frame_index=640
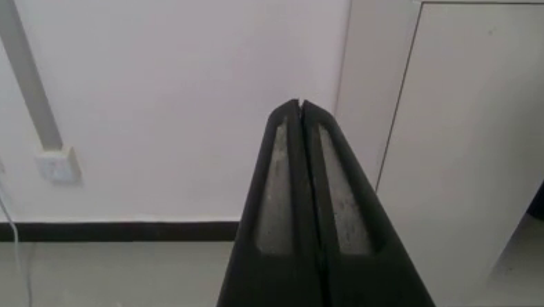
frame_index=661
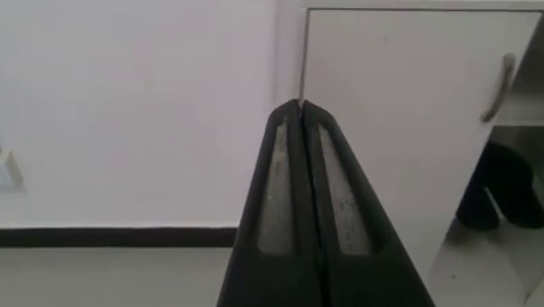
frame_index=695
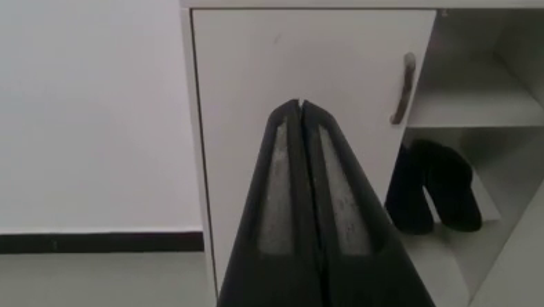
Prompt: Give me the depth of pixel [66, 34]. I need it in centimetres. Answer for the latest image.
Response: Around 68.8 centimetres.

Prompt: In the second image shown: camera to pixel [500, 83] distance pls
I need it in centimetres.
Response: Around 48.6 centimetres.

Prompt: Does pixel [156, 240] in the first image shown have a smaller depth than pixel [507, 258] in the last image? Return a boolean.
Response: False

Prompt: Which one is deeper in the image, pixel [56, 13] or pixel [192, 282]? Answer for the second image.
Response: Pixel [192, 282].

